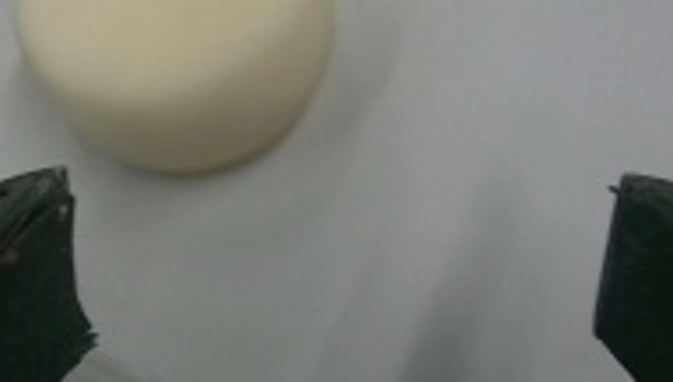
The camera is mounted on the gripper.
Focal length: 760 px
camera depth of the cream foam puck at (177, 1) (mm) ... 146
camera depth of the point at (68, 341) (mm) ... 93
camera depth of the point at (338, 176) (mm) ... 170
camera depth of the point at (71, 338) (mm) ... 94
